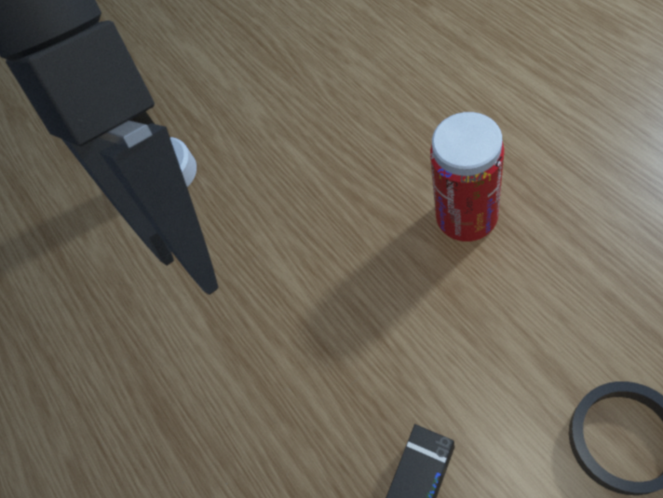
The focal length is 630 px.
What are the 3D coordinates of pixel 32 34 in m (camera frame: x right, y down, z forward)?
(-0.134, -0.096, 0.279)

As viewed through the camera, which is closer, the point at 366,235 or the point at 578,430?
the point at 578,430

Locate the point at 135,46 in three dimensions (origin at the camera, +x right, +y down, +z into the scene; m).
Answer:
(-0.288, -0.297, 0.917)

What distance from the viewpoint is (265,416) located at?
64.1cm

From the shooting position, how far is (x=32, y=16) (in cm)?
27.5

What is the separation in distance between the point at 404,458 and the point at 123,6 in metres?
0.787

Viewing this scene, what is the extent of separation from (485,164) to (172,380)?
0.395m

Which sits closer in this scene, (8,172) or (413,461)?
(413,461)

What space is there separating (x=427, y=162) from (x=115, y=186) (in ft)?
1.453

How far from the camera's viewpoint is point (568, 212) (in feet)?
2.216

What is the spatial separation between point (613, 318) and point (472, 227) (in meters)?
0.160

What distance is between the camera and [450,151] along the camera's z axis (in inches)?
22.20

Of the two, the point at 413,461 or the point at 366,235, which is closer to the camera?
the point at 413,461

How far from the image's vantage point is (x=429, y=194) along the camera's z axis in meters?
0.717

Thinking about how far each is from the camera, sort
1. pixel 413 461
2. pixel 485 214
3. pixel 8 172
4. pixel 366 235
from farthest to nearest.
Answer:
1. pixel 8 172
2. pixel 366 235
3. pixel 485 214
4. pixel 413 461

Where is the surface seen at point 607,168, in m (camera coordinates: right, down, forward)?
(0.299, -0.087, 0.689)

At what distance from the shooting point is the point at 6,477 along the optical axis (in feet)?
2.182

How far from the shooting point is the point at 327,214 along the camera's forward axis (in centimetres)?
73.1

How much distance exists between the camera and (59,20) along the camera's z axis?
281mm

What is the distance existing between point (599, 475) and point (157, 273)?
0.504 m

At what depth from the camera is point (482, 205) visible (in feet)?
2.007

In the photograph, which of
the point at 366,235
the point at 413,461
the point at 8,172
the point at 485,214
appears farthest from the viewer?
the point at 8,172

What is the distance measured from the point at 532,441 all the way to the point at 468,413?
0.061 m
